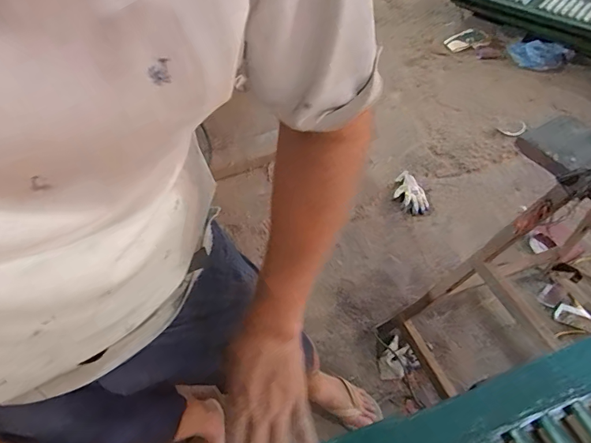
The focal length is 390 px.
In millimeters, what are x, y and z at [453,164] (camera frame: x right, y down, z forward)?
(738, -268, 1831)

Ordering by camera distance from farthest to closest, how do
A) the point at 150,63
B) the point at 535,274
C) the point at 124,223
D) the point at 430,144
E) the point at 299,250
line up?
the point at 430,144 → the point at 535,274 → the point at 299,250 → the point at 124,223 → the point at 150,63

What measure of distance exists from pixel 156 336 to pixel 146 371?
39 millimetres

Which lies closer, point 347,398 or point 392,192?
point 347,398

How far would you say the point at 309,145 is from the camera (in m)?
0.34

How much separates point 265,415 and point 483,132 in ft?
6.35

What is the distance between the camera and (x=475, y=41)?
242.2 cm

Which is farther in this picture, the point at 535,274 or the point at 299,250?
the point at 535,274

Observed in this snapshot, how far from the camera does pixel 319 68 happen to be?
249 mm

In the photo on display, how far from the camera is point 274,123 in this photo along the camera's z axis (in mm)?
1728

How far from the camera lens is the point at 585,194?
740 mm

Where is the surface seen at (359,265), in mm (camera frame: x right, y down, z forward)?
(235, 162, 1438)

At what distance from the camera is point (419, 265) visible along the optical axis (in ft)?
4.73

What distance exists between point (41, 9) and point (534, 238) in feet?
5.34

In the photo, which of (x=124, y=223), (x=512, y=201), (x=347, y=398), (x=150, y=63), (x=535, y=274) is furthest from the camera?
(x=512, y=201)

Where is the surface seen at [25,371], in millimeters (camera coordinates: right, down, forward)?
(-176, 98, 257)

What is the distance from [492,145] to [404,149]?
416mm

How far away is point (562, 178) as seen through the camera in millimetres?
771

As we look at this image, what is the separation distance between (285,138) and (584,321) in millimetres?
1364

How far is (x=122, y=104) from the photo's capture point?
176 mm

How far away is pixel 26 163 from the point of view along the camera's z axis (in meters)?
0.17

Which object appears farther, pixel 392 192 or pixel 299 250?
pixel 392 192

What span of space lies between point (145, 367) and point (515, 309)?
77.8 cm
